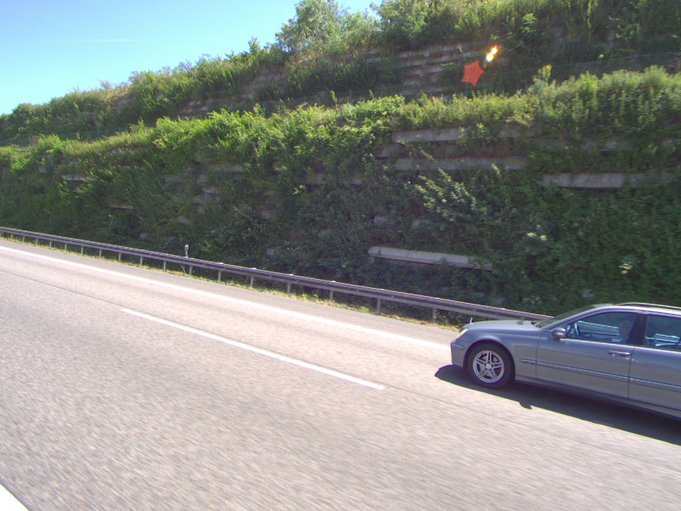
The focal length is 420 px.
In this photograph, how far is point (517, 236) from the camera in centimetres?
1446

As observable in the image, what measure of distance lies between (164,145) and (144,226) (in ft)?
16.8

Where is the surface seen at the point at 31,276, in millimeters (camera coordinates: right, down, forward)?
(-8823, 590, 12529)

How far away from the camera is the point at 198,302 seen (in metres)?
11.3

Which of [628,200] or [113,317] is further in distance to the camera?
[628,200]

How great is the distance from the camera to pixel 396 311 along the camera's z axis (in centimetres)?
1542

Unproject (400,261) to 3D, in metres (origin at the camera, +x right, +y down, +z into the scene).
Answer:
(2.57, 0.24, 17.80)

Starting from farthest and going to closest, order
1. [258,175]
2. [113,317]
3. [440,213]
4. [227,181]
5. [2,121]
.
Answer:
[2,121], [227,181], [258,175], [440,213], [113,317]

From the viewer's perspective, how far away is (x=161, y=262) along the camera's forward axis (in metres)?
24.1

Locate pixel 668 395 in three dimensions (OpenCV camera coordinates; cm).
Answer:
(384, 157, 467)

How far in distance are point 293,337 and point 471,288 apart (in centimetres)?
903

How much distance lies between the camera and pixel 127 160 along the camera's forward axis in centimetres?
2974

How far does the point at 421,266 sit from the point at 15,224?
35.7 metres

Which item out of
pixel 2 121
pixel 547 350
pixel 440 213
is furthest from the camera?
pixel 2 121

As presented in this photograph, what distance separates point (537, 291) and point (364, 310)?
5.84 meters

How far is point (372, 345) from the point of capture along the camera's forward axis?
26.5 feet

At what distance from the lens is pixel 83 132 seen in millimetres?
45153

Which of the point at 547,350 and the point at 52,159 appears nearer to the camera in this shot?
the point at 547,350

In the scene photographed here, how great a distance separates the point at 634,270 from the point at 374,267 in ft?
29.4

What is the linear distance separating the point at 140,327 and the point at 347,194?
495 inches

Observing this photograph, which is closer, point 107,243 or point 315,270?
point 315,270

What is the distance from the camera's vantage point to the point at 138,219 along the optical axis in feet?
92.3

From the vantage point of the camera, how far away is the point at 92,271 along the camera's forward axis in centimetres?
1612
